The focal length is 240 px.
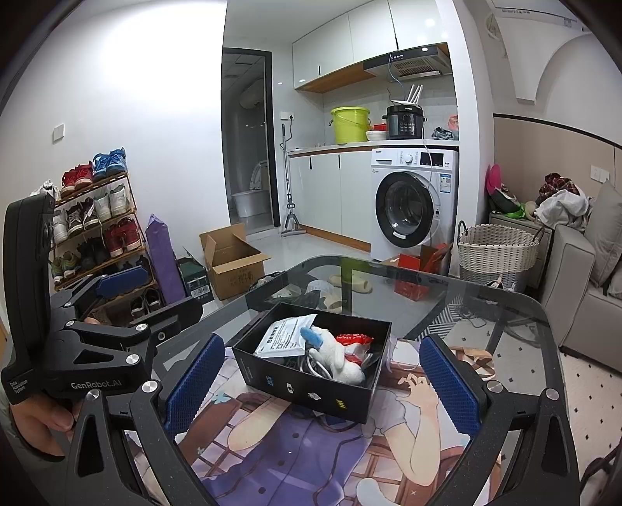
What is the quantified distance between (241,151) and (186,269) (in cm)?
185.0

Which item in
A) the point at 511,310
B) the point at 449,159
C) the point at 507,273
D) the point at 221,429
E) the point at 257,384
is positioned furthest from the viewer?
the point at 449,159

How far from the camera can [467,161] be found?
3.384 feet

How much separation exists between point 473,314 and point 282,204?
7.409 feet

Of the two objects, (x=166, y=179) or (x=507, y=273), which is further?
(x=166, y=179)

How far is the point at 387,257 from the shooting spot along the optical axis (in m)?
1.628

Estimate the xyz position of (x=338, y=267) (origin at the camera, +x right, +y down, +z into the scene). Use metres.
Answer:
(0.051, -0.005, 0.724)

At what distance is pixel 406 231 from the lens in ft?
4.593

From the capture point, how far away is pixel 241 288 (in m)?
1.373

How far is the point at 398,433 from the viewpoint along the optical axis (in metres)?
0.215

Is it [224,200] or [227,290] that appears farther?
[224,200]

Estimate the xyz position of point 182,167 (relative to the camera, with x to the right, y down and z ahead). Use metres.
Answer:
(-0.878, -0.637, 1.217)

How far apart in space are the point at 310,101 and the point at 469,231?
225.7 cm

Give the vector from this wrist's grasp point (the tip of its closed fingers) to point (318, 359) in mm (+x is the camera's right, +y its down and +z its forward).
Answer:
(-5, 68, 133)

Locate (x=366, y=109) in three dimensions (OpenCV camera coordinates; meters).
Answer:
(0.366, -1.287, 1.596)

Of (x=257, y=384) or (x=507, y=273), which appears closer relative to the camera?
(x=257, y=384)

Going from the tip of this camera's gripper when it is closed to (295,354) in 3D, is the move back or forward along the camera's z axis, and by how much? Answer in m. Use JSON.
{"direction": "forward", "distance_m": 0.134}

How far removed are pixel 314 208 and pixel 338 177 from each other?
1.537 feet

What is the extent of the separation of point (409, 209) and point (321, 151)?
1016 millimetres

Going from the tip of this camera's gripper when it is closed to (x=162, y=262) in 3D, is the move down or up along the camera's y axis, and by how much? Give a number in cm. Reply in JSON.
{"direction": "up", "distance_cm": 7.4}

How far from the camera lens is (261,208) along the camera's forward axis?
8.863ft

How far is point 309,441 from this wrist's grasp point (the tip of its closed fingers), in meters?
0.179

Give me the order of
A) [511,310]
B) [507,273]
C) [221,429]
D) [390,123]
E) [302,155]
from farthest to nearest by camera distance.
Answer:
[302,155] > [390,123] > [507,273] > [511,310] > [221,429]

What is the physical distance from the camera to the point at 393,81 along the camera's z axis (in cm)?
160.0

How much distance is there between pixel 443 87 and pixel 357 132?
34.25 inches

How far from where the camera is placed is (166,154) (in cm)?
111.7

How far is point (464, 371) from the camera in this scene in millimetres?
77
